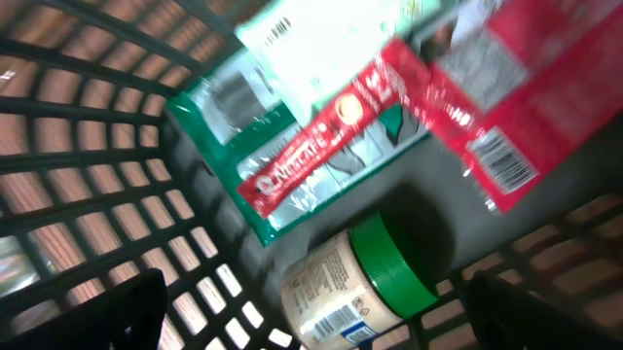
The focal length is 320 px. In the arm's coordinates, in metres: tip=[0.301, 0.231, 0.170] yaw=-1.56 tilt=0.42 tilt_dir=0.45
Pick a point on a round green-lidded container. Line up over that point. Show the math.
Round green-lidded container: pixel (353, 288)
Where the gripper would land: (349, 205)
Error right in the image ≈ 0.009 m
Error up in the image ≈ -0.036 m
Image right, in the arm's axes = (cos(yaw), sin(yaw)) = (cos(-1.56), sin(-1.56)) = (0.011, -1.000)
Image up, in the arm's axes = (-sin(yaw), cos(yaw)) = (1.000, 0.011)
Move = error right × image right + error up × image up = 0.009 × (0.011, -1.000) + (-0.036) × (1.000, 0.011) = (-0.036, -0.009) m
New position = tip + move = (0.301, 0.231) + (-0.036, -0.009) = (0.265, 0.222) m
Distance to move = √((-0.036)² + (-0.009)²) = 0.037 m
Lined up before the move (within 0.02 m)? 0.037 ≥ 0.02, so no
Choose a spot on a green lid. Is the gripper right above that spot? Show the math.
Green lid: pixel (377, 239)
Where the gripper would land: (349, 205)
Error right in the image ≈ 0.021 m
Error up in the image ≈ -0.009 m
Image right, in the arm's axes = (cos(yaw), sin(yaw)) = (cos(-1.56), sin(-1.56)) = (0.011, -1.000)
Image up, in the arm's axes = (-sin(yaw), cos(yaw)) = (1.000, 0.011)
Move = error right × image right + error up × image up = 0.021 × (0.011, -1.000) + (-0.009) × (1.000, 0.011) = (-0.009, -0.021) m
New position = tip + move = (0.301, 0.231) + (-0.009, -0.021) = (0.292, 0.210) m
Distance to move = √((-0.009)² + (-0.021)²) = 0.023 m
Lined up (within 0.02 m)? 0.023 ≥ 0.02, so no
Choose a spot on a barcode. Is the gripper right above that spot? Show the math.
Barcode: pixel (504, 163)
Where the gripper would land: (349, 205)
Error right in the image ≈ 0.098 m
Error up in the image ≈ 0.035 m
Image right, in the arm's axes = (cos(yaw), sin(yaw)) = (cos(-1.56), sin(-1.56)) = (0.011, -1.000)
Image up, in the arm's axes = (-sin(yaw), cos(yaw)) = (1.000, 0.011)
Move = error right × image right + error up × image up = 0.098 × (0.011, -1.000) + 0.035 × (1.000, 0.011) = (0.036, -0.098) m
New position = tip + move = (0.301, 0.231) + (0.036, -0.098) = (0.337, 0.133) m
Distance to move = √(0.036² + (-0.098)²) = 0.104 m
Lined up (within 0.02 m)? 0.104 ≥ 0.02, so no
